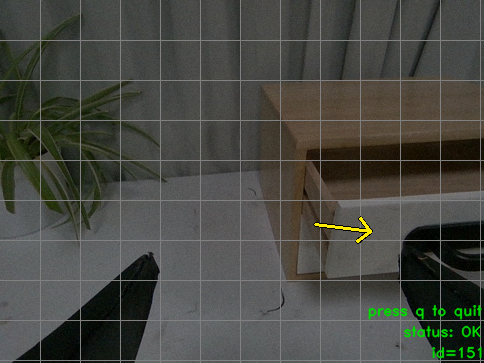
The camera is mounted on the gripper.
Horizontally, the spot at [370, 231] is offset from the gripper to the right.
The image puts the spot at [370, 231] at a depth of 242 millimeters.
